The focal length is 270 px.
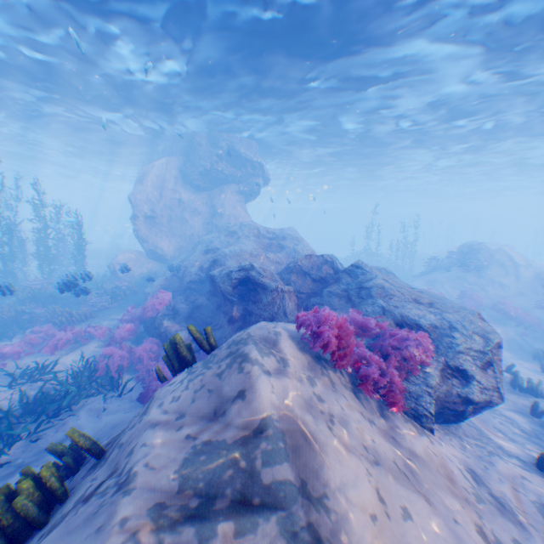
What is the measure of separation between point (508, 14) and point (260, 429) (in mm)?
14922

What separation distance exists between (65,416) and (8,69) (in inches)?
678

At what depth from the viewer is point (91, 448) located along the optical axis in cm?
388

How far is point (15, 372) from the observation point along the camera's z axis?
29.2 ft

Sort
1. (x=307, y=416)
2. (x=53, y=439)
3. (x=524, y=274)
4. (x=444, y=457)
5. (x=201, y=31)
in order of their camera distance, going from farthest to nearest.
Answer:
(x=524, y=274) → (x=201, y=31) → (x=53, y=439) → (x=444, y=457) → (x=307, y=416)

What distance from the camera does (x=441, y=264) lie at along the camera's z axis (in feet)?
78.2

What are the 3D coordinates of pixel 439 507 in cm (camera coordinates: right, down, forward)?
(207, 293, 338)

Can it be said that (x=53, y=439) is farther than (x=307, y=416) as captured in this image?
Yes

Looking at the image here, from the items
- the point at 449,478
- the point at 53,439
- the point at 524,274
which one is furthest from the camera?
the point at 524,274

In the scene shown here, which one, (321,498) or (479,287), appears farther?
(479,287)

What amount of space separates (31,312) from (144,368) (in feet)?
29.2

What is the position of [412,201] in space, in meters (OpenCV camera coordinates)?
(31.55, -15.73, 61.00)

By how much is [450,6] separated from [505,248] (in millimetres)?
18825

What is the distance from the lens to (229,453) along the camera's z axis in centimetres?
263

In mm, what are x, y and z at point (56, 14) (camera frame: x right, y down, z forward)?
(-7934, -9499, 10016)

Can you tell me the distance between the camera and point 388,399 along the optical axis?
485cm

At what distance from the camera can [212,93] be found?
15.4 m

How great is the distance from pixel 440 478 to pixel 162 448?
13.2 feet

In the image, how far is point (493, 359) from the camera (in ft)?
21.4

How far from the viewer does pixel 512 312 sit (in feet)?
53.6

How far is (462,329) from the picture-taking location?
6.66m

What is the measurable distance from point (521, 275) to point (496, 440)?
1761cm

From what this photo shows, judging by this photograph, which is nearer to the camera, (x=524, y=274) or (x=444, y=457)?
(x=444, y=457)
